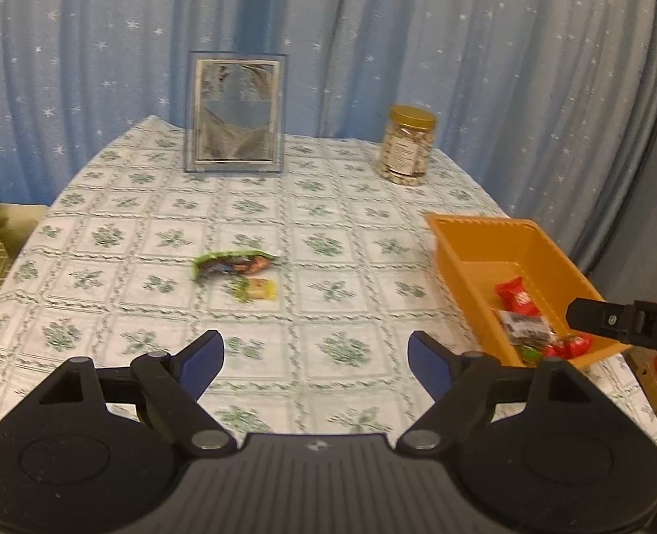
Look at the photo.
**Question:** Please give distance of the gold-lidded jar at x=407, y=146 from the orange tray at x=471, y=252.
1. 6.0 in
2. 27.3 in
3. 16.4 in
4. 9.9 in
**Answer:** 4.

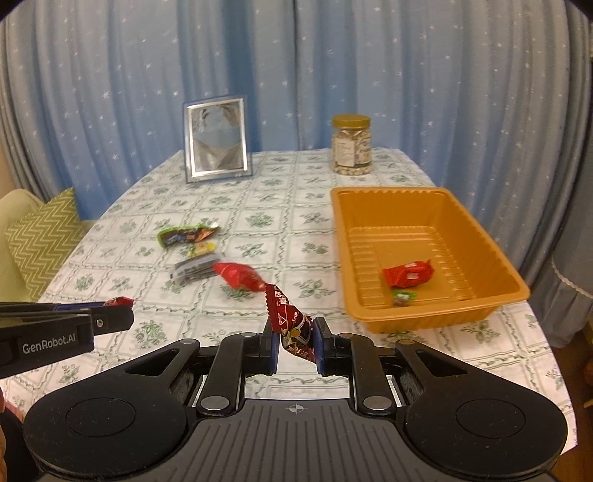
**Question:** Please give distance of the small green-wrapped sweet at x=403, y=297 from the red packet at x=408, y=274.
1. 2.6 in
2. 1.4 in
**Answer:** 2.

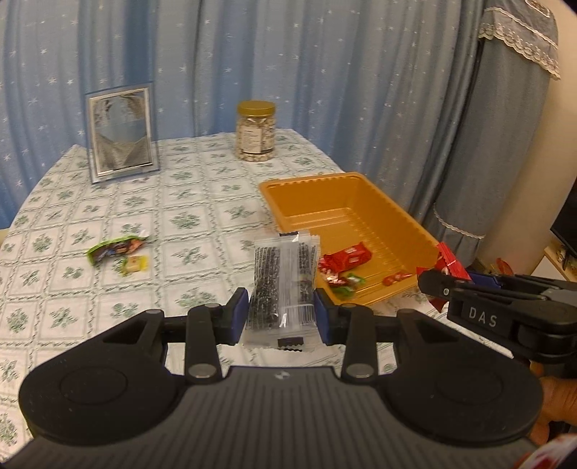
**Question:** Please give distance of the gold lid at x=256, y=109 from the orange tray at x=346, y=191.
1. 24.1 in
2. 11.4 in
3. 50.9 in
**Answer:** 2.

